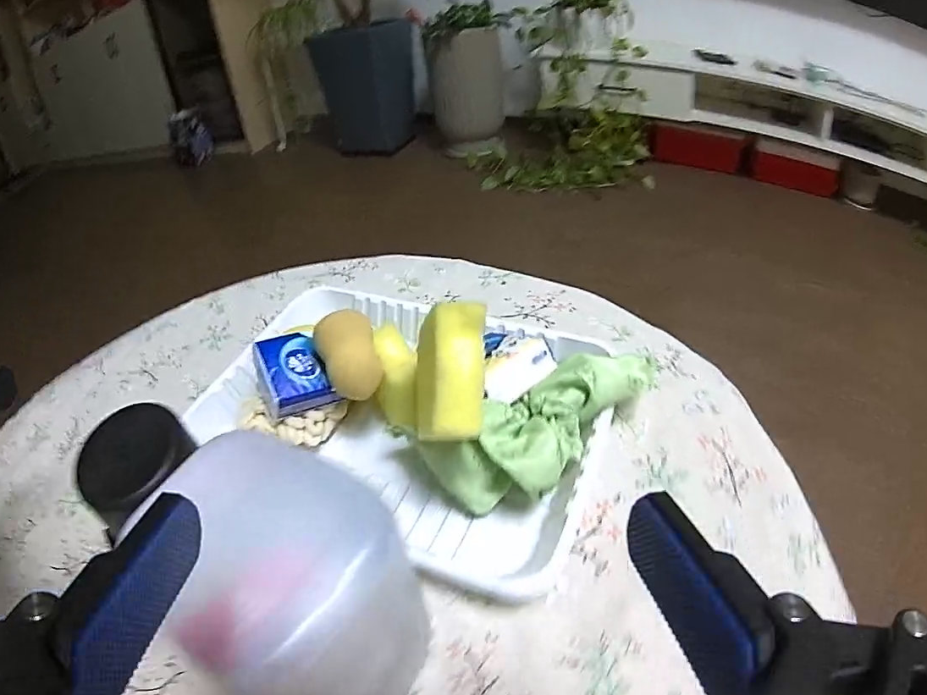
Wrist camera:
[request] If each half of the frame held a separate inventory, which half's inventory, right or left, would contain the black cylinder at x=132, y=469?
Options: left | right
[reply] left
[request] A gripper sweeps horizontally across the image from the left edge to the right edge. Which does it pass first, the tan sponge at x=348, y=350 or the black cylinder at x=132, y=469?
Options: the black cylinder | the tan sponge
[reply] the black cylinder
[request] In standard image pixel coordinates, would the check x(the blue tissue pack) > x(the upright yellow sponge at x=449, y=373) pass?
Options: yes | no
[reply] no
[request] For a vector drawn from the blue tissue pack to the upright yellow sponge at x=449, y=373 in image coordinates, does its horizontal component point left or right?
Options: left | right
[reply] right
